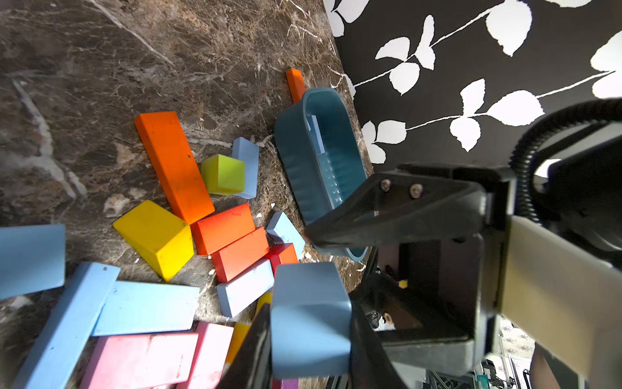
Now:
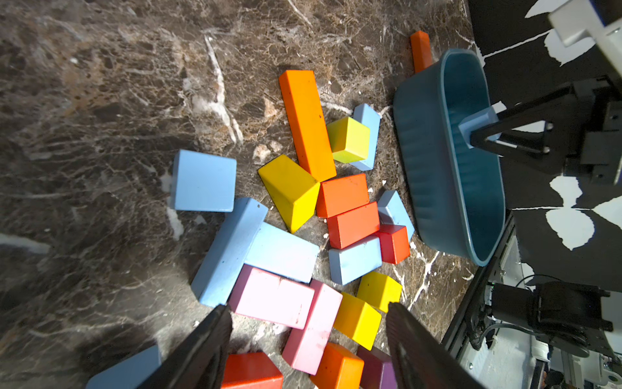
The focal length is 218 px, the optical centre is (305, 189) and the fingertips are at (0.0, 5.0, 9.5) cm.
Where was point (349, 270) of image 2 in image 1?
[239, 300]
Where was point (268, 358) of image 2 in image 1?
out of view
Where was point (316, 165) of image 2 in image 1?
[188, 206]
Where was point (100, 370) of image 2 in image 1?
out of view
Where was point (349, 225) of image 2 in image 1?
[234, 256]
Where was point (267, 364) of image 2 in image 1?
out of view
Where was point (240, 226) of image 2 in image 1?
[78, 298]
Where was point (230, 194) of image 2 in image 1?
[59, 266]
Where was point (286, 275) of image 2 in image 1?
[160, 330]
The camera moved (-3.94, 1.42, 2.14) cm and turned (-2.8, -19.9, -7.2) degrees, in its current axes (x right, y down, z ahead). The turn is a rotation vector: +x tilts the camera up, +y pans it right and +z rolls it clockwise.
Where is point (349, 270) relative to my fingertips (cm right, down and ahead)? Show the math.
In image 1: (239, 300)
Lens distortion: small
Corrected for the turn = (239, 300) rotated by (2.8, 19.9, 7.2) degrees = (305, 278)
Parallax in x = 305 - 349 = -44 px
Pixels from centre = 305 - 305 = 0 px
Depth = (focal length * move right - pixels from centre * move ahead) / parallax = (218 * (-3.94) - 0 * 2.14) / (-44) = (-858.92 - 0) / (-44) = -858.92 / (-44) = 19.5 cm
Right of the camera ~ 3.9 cm
Down from the camera ~ 6.8 cm
From the fingertips = (right, down, depth) - fingertips = (3.9, 6.8, 19.5) - (0.0, 5.0, 9.5) = (3.9, 1.8, 10.0) cm
If I closed now, would that point be between the fingertips? no
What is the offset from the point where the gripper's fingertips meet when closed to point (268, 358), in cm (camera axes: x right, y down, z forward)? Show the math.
In image 1: out of view, so can't triangulate
Estimated depth ~ 15.4 cm
Right of the camera ~ -2.6 cm
Down from the camera ~ 11.2 cm
From the fingertips = (right, down, depth) - fingertips = (-2.6, 11.2, 15.4) - (0.0, 5.0, 9.5) = (-2.6, 6.2, 5.9) cm
If I closed now, would that point be between the fingertips? no
